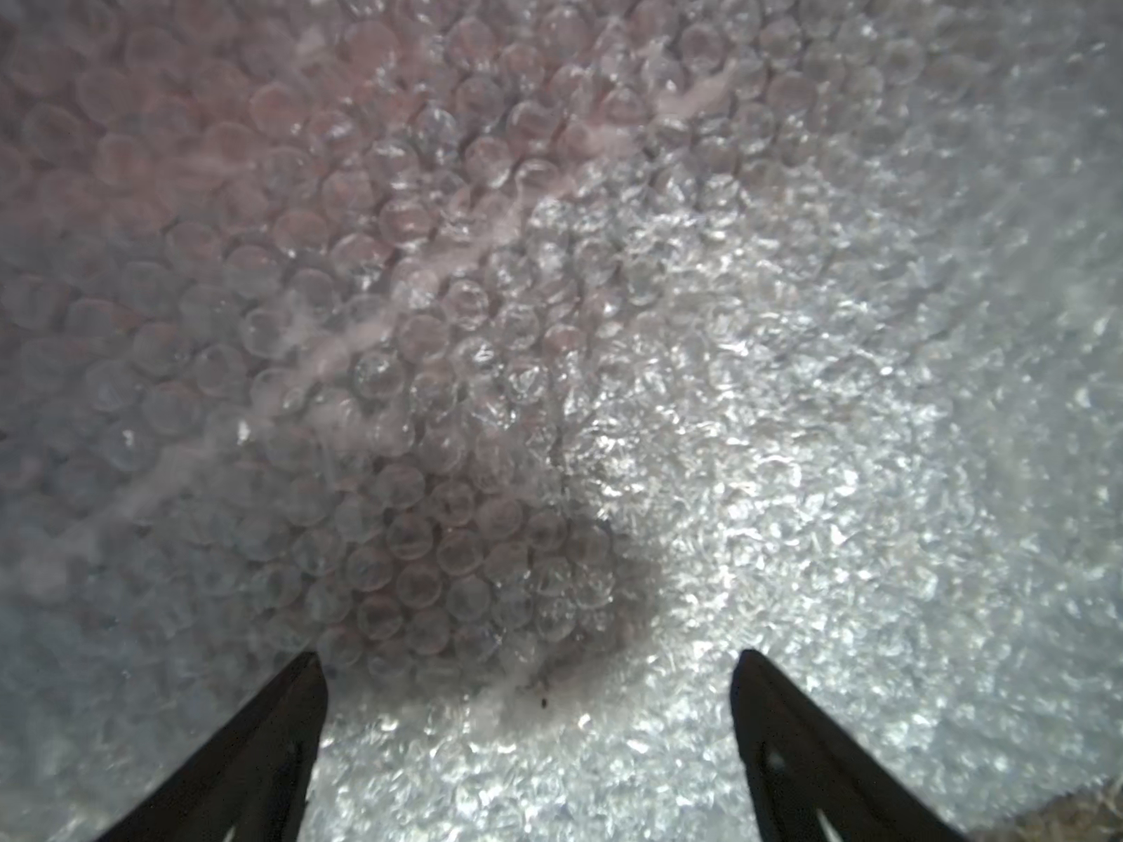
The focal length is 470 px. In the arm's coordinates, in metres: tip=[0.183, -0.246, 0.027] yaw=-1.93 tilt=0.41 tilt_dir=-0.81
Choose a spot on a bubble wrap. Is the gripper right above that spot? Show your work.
Bubble wrap: at (525, 352)
Where the gripper would land: (513, 630)
Offset right in the picture ≈ 0.003 m
Offset up in the picture ≈ 0.061 m
Picture right, in the arm's axes = (cos(yaw), sin(yaw)) = (cos(-1.93), sin(-1.93)) = (-0.352, -0.936)
Picture up, in the arm's axes = (-sin(yaw), cos(yaw)) = (0.936, -0.352)
Move = offset right × picture right + offset up × picture up = 0.003 × (-0.352, -0.936) + 0.061 × (0.936, -0.352) = (0.056, -0.024) m
New position = tip + move = (0.183, -0.246) + (0.056, -0.024) = (0.239, -0.270) m
Distance to move = √(0.056² + (-0.024)²) = 0.061 m
Lined up (within 0.02 m)? 0.061 ≥ 0.02, so no
